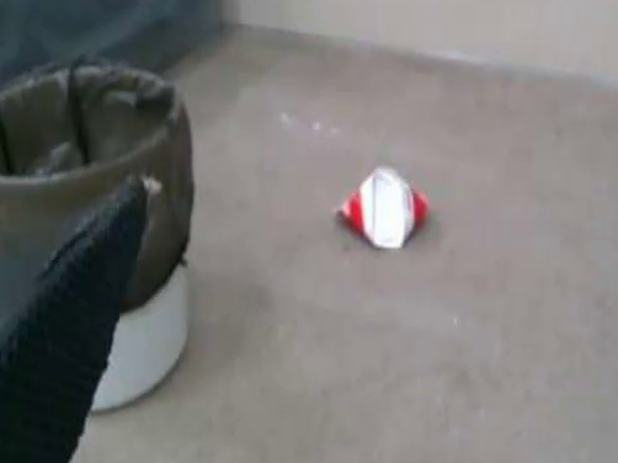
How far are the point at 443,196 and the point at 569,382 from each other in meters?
0.40

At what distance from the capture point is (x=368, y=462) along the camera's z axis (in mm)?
668

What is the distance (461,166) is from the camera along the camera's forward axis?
1.16 metres

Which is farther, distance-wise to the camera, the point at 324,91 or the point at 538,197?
the point at 324,91

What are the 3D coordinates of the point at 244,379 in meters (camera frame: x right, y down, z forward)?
(-0.079, 0.139, 0.773)

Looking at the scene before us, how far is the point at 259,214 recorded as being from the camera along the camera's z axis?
105.6cm

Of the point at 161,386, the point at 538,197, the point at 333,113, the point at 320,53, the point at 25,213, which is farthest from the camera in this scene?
the point at 320,53

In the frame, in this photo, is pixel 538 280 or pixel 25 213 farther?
pixel 538 280

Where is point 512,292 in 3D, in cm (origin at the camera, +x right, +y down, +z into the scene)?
(30.5, 6.9, 88.3)

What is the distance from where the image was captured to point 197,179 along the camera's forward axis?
45.65 inches

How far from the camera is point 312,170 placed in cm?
116.8

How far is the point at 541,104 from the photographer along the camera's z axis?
54.11 inches

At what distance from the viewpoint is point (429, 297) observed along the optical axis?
34.75 inches

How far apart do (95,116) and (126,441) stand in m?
0.33

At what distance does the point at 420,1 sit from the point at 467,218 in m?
0.70

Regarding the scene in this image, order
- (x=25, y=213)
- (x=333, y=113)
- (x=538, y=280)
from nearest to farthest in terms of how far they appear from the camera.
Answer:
(x=25, y=213) < (x=538, y=280) < (x=333, y=113)

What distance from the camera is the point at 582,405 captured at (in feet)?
2.33

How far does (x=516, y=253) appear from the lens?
95.2 cm

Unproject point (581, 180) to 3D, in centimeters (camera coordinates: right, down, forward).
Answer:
(52.0, -7.2, 110.8)

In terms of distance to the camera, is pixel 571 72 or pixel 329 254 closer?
pixel 329 254

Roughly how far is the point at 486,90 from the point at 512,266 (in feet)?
1.96

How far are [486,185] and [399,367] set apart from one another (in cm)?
43.9

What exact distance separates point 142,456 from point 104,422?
3.00 inches
